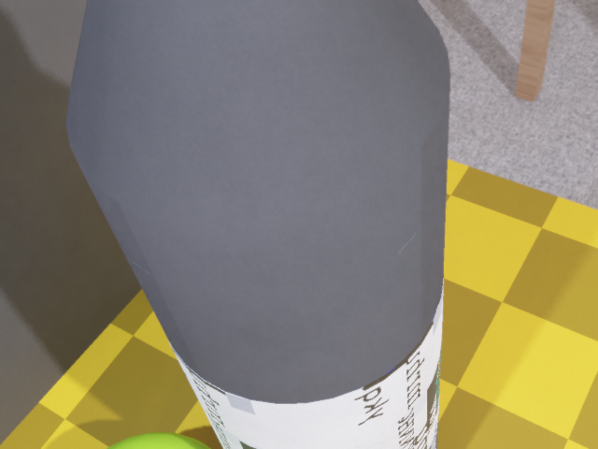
quick q: point x=568, y=108 under 0.77 metres from the cam? Reply YES or NO.
Answer:
NO
quick q: point x=245, y=93 under 0.06 metres from the cam? Reply YES or NO.
Answer:
NO
quick q: point x=244, y=289 under 0.35 metres from the cam? Reply YES or NO.
Answer:
YES
quick q: point x=549, y=338 under 0.8 metres from the cam? Reply YES or NO.
Answer:
YES
quick q: point x=196, y=423 under 0.9 metres from the cam? Reply YES or NO.
Answer:
YES
quick q: point x=497, y=420 under 0.7 metres from the cam? Reply YES or NO.
Answer:
YES
What's the depth to point x=15, y=121? Roughly is fine. Reply in plain English.
Answer:
Estimated at 0.31 metres.
